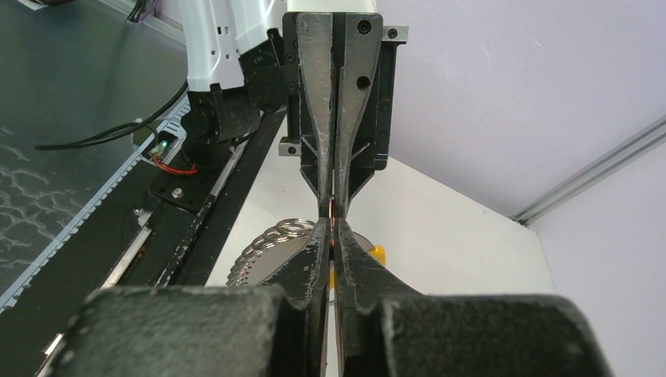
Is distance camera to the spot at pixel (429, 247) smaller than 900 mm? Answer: yes
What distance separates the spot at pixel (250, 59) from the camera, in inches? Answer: That's 13.1 in.
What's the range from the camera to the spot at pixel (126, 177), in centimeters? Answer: It's roughly 44.9 cm from the lens.
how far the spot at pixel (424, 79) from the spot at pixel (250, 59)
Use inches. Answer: Roughly 18.5 in.
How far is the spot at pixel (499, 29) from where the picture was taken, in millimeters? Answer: Its depth is about 616 mm.
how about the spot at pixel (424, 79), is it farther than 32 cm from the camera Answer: yes
